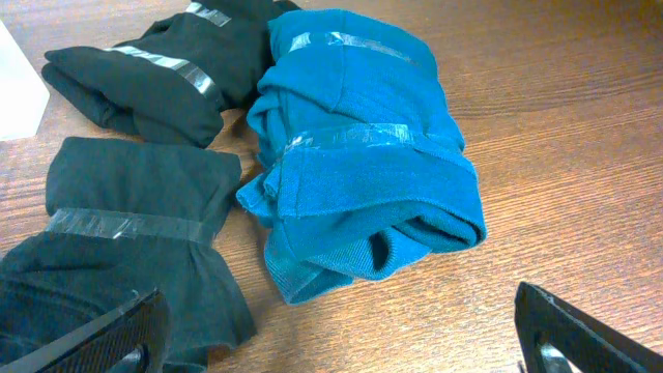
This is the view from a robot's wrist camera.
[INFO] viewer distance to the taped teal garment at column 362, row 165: 178 millimeters
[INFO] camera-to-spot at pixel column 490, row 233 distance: 225 millimeters
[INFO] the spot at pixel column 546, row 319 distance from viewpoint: 74 millimeters
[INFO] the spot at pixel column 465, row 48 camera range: 352 millimeters
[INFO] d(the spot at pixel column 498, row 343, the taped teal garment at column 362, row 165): 125 millimeters
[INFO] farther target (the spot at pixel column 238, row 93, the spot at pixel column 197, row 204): the spot at pixel column 238, row 93
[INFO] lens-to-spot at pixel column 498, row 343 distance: 185 millimeters
